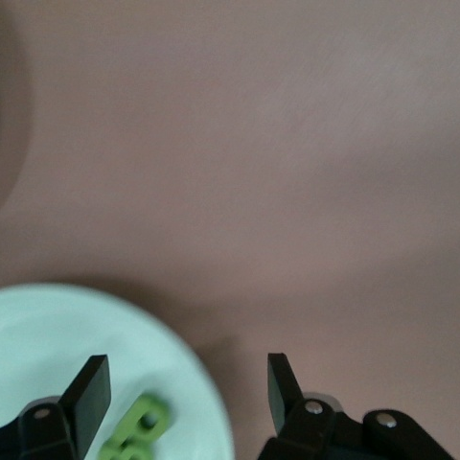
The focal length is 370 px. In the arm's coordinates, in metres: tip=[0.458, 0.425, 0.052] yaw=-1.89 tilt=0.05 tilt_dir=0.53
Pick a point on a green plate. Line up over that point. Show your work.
Green plate: at (11, 347)
Spot straight below the gripper: (197, 323)
Error right in the picture ~ -0.111 m
Error up in the picture ~ -0.012 m
Picture right, in the arm's axes = (cos(yaw), sin(yaw)) = (cos(-1.89), sin(-1.89)) = (-0.314, -0.949)
Picture up, in the arm's axes = (-sin(yaw), cos(yaw)) = (0.949, -0.314)
Move = error right * picture right + error up * picture up = -0.111 * (-0.314, -0.949) + (-0.012) * (0.949, -0.314) = (0.023, 0.109) m
New position = tip + move = (0.458, 0.425) + (0.023, 0.109) = (0.481, 0.534) m
Length of the move = sqrt(0.023**2 + 0.109**2) = 0.111 m
Lined up to begin with (within 0.02 m)? 0.111 >= 0.02, so no
